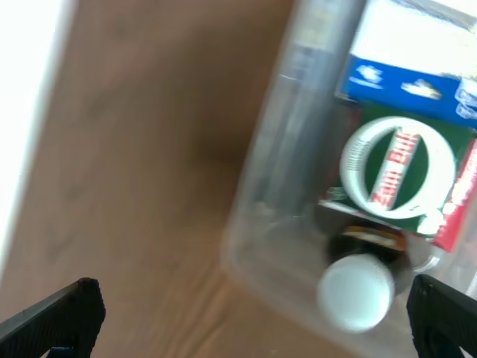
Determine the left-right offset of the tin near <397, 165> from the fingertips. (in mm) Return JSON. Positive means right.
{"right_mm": 90}
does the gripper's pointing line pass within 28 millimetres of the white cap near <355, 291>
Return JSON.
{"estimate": false}
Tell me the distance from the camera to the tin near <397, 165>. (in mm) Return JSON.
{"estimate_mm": 193}
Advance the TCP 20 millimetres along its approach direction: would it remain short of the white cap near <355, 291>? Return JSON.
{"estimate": true}
